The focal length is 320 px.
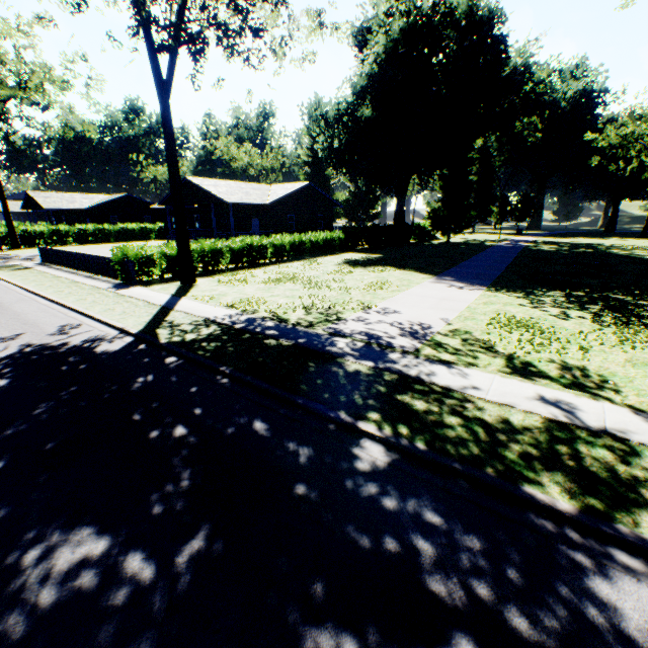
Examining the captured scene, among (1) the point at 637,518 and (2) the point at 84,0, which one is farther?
(2) the point at 84,0

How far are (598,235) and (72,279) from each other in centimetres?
7272

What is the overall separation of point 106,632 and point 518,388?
6952mm

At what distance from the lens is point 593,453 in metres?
4.68

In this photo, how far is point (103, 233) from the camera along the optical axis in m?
43.5

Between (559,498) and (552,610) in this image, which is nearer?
(552,610)

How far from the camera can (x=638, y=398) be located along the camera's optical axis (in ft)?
20.5

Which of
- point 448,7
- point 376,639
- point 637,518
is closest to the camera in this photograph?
point 376,639

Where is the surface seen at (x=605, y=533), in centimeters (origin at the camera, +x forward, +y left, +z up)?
(355, -309, -229)

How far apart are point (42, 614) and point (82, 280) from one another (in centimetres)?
1866

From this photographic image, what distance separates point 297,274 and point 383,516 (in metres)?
16.8

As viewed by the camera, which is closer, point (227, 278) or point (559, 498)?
point (559, 498)

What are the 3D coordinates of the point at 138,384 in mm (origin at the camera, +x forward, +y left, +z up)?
(6887, 3949, -1280)

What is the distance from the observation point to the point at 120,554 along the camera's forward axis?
11.2ft

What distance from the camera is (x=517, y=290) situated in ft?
50.3

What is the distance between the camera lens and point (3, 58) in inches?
1158

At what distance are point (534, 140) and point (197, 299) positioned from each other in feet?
233

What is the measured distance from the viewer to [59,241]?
39812mm

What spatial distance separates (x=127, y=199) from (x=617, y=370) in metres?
59.8

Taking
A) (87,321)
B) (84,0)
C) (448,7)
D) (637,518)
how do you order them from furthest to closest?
(448,7), (84,0), (87,321), (637,518)

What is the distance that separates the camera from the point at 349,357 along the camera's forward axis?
787 centimetres

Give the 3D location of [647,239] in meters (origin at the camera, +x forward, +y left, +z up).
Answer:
(45.97, -45.90, 11.99)

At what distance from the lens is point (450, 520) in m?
3.78
